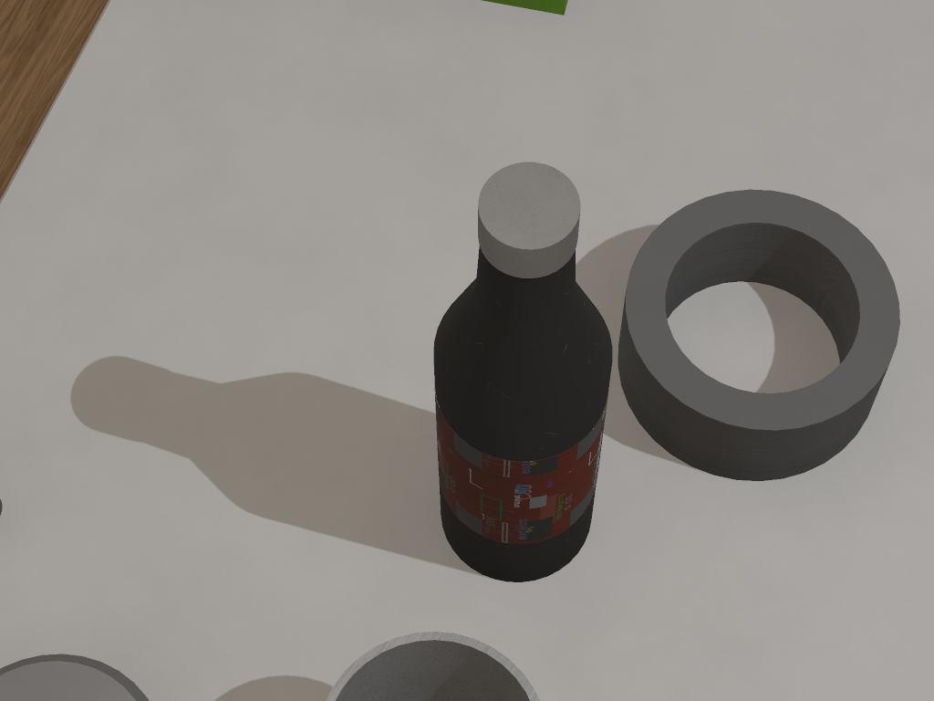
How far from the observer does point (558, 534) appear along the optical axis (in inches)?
28.82

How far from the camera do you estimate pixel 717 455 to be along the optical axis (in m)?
0.769

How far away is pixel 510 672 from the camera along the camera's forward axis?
25.88 inches

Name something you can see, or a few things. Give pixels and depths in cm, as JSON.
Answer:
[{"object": "bottle", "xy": [521, 385], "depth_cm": 62.8}]

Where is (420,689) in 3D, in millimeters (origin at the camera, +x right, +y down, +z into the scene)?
(-17, 120, 693)

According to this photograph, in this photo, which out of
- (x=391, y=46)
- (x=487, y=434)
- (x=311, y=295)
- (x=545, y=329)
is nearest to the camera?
(x=545, y=329)

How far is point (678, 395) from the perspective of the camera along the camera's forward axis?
749 millimetres

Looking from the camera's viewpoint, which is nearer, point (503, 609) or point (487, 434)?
point (487, 434)

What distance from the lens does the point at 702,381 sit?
0.751 metres

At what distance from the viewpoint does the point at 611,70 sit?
0.877m

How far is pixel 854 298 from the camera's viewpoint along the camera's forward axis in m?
0.774

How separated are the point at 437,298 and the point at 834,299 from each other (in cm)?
16.4

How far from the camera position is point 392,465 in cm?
78.9

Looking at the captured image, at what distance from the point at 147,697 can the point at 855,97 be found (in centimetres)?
40.5

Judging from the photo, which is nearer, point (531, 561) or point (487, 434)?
point (487, 434)

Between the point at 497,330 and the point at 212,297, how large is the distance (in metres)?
0.240

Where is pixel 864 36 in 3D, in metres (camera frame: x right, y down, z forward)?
(0.179, -0.141, 0.884)

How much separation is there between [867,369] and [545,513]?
14.3cm
